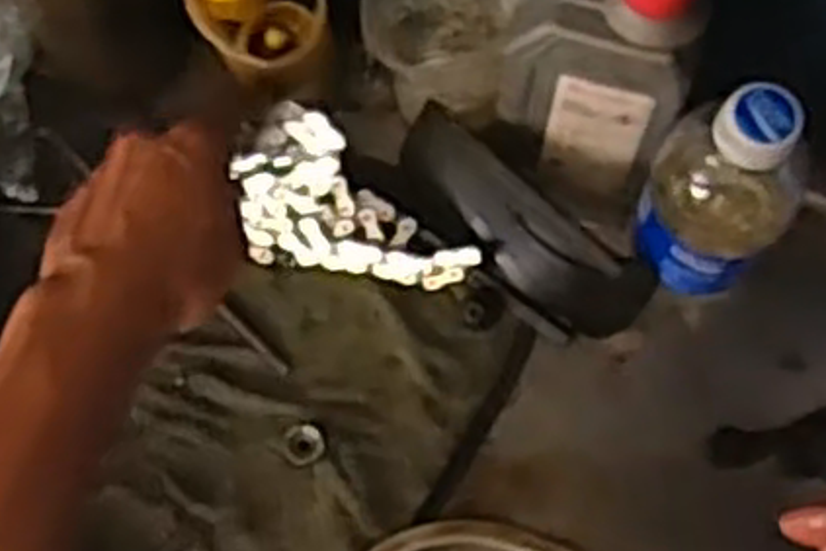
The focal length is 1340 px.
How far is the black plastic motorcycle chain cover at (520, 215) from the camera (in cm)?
64.5
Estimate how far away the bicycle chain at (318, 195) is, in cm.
64.1
